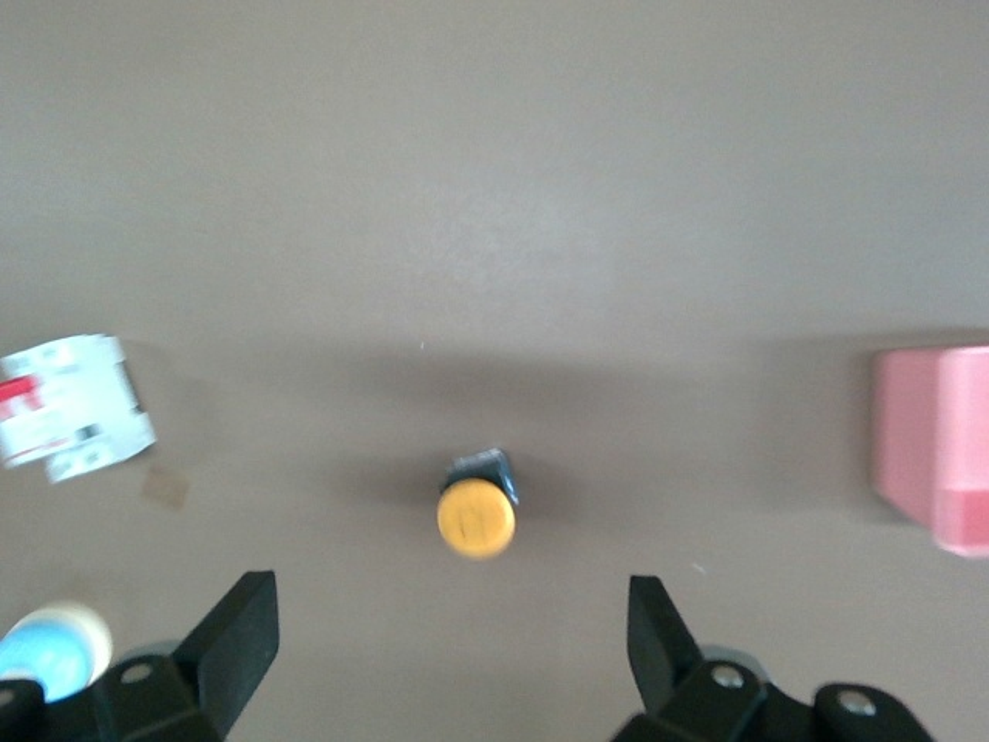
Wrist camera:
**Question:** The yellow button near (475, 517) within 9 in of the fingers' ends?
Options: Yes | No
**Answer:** Yes

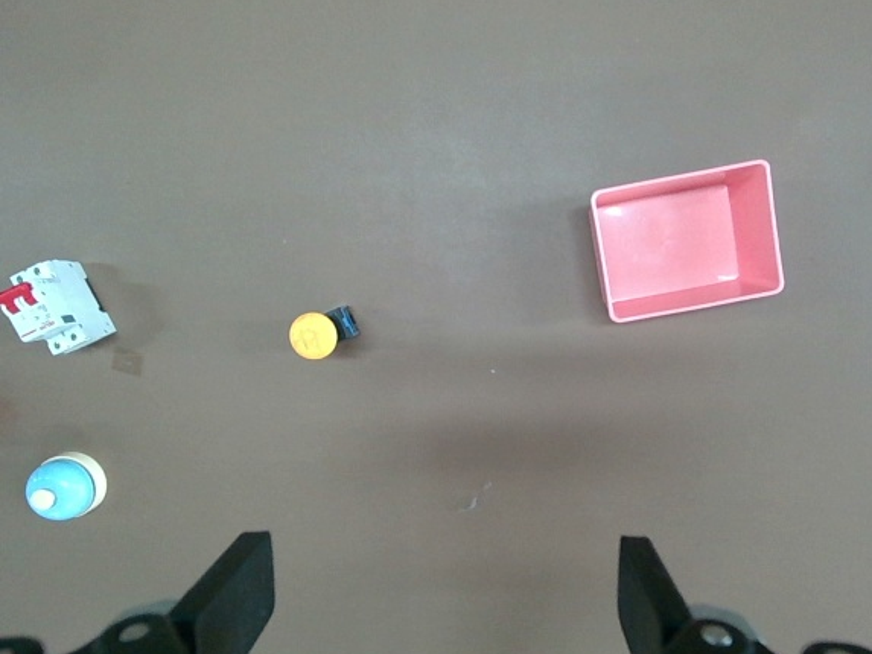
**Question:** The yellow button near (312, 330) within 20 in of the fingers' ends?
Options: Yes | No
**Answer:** Yes

